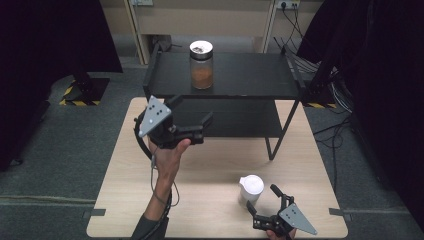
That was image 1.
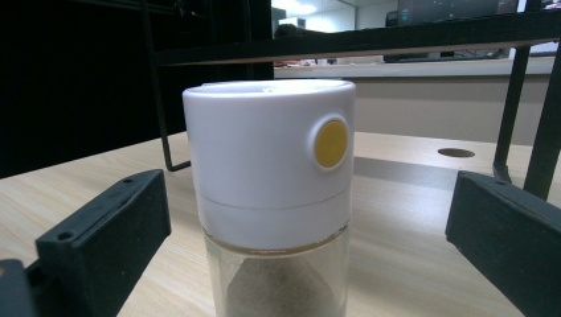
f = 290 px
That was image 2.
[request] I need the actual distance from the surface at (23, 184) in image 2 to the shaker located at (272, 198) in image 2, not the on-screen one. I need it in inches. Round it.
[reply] That's roughly 24 in.
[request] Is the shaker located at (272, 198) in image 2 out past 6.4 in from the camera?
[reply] No.
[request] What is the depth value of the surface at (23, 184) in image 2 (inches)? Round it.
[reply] It's roughly 19 in from the lens.
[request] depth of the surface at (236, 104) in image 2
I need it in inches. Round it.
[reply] That's 3 in.
